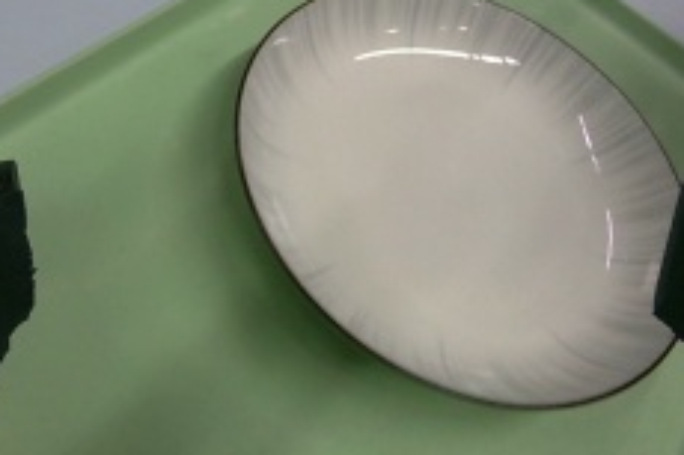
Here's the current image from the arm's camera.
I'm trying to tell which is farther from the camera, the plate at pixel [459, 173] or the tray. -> the plate
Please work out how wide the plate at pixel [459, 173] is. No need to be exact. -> approximately 0.18 meters
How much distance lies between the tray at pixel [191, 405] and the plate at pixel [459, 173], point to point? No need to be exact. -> approximately 0.14 meters
